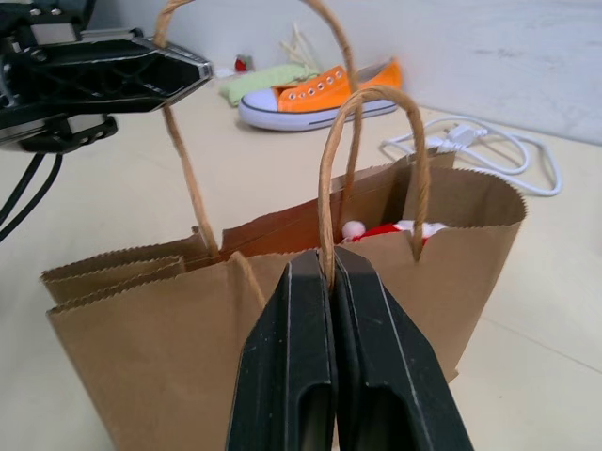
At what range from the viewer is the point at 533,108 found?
551 mm

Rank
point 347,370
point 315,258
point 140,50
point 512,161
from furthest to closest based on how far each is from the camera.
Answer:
point 512,161 → point 140,50 → point 315,258 → point 347,370

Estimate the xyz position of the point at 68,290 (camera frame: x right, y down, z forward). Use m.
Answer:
(-0.084, 0.024, 0.136)

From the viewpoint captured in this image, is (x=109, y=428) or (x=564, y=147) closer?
(x=109, y=428)

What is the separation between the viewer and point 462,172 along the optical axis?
0.196 meters

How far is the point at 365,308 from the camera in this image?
0.226ft

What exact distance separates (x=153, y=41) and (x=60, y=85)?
38mm

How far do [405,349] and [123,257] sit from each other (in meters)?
0.126

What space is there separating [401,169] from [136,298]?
0.513 ft

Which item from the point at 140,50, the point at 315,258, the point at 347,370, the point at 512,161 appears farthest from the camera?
the point at 512,161

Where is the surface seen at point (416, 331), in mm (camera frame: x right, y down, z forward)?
(22, 19, 67)

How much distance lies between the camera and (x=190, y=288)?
136mm

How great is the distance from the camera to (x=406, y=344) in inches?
2.49

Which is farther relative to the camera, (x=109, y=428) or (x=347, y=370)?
(x=109, y=428)

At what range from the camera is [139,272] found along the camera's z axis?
14.3 centimetres

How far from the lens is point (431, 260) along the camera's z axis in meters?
0.157

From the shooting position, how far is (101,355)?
135 mm

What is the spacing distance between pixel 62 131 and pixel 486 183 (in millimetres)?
194

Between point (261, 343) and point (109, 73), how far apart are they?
0.122 meters

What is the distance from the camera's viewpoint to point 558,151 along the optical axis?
50.9 cm

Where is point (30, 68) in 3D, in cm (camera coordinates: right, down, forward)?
(-9.7, -5.7, 13.4)
